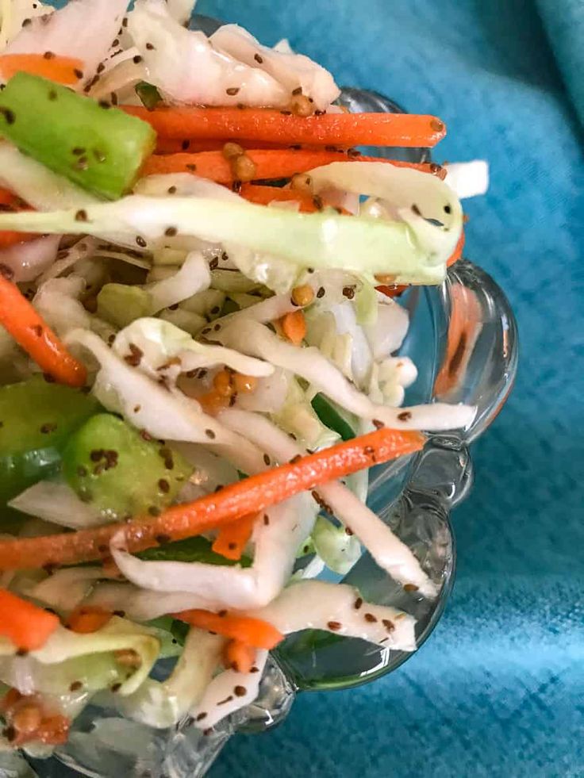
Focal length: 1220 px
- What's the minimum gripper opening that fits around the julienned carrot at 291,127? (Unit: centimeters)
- About 0.3 cm.
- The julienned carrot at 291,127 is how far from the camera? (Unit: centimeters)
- Close to 15.3 cm.
